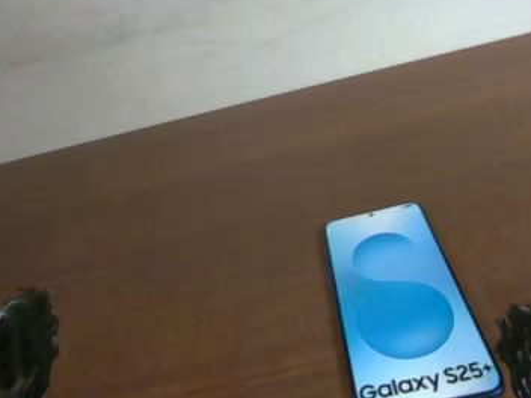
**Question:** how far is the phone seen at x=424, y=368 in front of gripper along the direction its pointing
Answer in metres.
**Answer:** 0.110

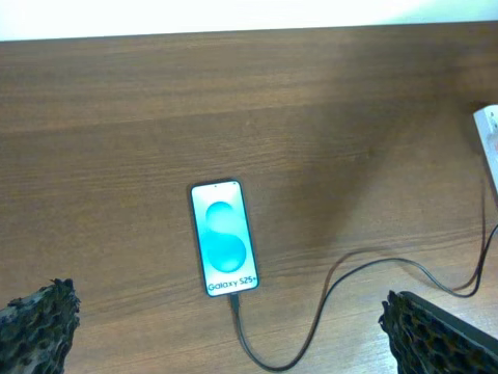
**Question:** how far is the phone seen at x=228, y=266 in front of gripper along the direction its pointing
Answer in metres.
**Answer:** 0.310

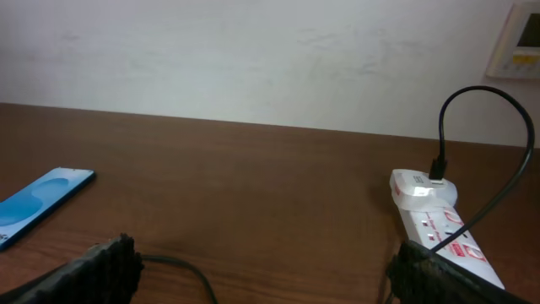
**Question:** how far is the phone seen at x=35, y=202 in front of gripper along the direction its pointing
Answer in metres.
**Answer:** 0.230

